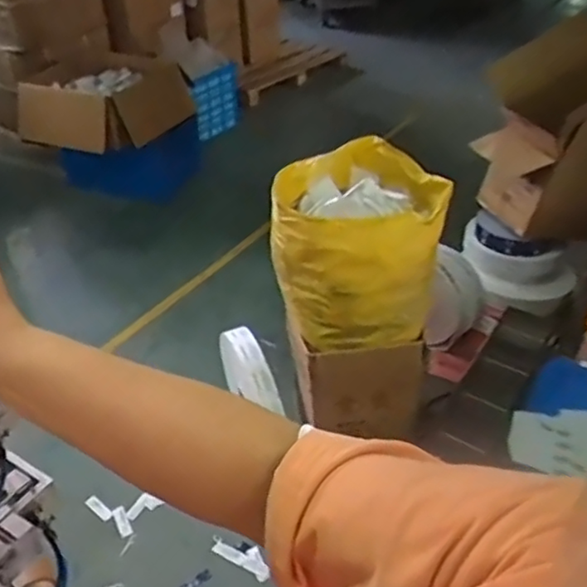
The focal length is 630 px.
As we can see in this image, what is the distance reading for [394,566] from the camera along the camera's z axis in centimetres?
30.5

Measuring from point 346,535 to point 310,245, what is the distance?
0.910 meters

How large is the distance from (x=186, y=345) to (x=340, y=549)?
195.1 centimetres

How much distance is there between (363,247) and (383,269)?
0.072 m

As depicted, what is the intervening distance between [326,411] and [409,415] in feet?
0.692

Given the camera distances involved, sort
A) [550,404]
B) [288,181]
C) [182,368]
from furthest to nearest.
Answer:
[182,368] > [550,404] > [288,181]

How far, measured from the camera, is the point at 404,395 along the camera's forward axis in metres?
1.441

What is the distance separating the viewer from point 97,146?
2658mm

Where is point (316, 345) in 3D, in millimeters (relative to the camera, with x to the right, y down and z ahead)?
(48, 110, 1334)

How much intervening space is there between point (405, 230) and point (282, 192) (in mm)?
431

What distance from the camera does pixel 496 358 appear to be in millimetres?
1653

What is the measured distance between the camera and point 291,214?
1208mm

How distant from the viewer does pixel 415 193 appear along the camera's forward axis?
1458 millimetres

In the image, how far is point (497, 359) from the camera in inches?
65.06

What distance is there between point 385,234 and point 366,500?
2.897 feet

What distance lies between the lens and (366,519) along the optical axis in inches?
13.03

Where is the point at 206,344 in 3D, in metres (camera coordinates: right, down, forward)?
(-0.305, 0.179, 2.206)

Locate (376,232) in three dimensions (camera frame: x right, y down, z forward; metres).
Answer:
(0.155, -0.114, 1.170)

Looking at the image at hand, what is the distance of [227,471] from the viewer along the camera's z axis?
0.382 meters

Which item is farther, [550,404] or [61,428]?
[550,404]

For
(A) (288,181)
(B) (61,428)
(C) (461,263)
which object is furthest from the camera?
(C) (461,263)

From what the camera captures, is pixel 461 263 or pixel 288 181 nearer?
pixel 288 181

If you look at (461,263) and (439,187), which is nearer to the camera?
(439,187)
